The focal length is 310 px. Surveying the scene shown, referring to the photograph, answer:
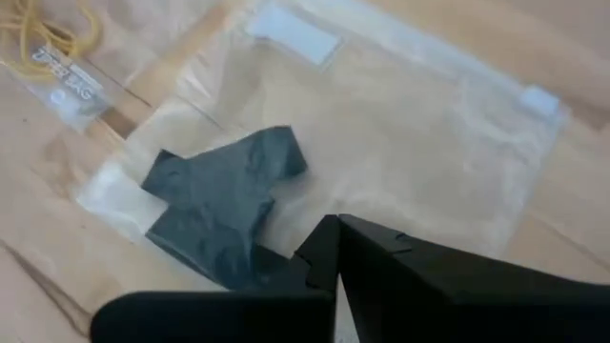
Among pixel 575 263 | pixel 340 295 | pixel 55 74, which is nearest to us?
pixel 340 295

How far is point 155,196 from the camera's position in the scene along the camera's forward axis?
0.458ft

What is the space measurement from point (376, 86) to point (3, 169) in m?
0.19

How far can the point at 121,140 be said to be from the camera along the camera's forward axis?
0.15m

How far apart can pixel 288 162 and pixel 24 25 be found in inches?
6.92

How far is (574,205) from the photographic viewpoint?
125mm

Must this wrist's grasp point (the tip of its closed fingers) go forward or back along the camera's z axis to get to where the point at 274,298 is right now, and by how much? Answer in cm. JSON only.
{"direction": "back", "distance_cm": 7.4}

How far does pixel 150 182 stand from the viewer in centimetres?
13.8

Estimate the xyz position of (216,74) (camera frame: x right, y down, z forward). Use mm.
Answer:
(-45, -50, 155)

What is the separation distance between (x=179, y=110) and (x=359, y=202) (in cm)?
9.7

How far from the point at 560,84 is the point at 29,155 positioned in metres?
0.26

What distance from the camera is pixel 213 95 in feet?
0.50

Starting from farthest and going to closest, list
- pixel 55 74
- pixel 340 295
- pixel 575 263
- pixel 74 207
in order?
pixel 55 74, pixel 74 207, pixel 575 263, pixel 340 295

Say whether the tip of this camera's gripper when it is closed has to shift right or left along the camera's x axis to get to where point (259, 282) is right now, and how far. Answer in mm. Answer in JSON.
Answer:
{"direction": "left", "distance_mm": 29}

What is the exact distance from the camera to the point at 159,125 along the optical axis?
0.491 feet

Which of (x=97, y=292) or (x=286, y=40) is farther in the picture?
(x=286, y=40)

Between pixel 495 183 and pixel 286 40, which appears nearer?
pixel 495 183

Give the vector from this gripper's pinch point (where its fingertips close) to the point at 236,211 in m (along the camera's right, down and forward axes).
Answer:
(-0.039, -0.003, 0.017)

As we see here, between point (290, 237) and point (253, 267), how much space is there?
20 mm

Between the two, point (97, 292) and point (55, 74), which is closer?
point (97, 292)

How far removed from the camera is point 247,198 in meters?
0.13

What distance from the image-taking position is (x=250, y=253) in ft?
0.40

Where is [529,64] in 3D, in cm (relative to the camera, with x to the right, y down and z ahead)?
(10.4, -5.1, 14.3)

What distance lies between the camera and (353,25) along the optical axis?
0.513 ft

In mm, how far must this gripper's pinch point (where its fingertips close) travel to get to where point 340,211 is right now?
23

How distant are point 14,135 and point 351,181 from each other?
6.69 inches

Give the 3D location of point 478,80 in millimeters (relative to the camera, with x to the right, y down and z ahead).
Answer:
(80, -43, 143)
